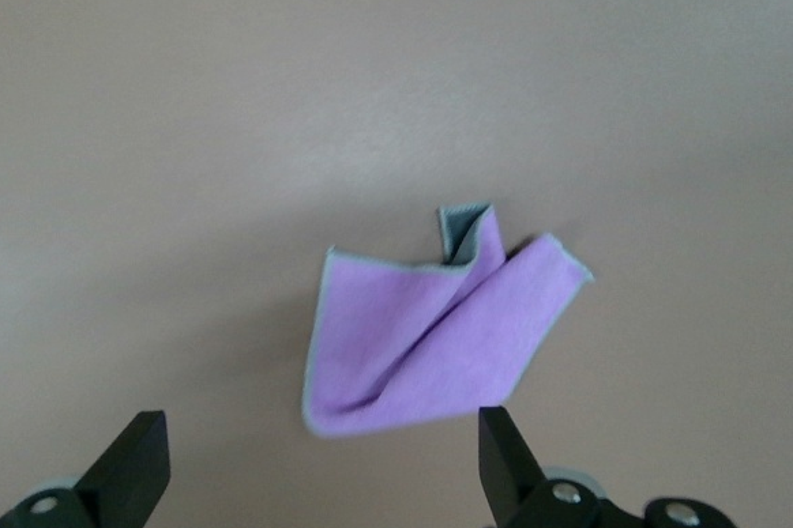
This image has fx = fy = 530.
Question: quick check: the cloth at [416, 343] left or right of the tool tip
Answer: right

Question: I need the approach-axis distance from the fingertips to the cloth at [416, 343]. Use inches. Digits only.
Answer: 9.9

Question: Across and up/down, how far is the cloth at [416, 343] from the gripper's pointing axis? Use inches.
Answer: right by 2.3, down by 2.6

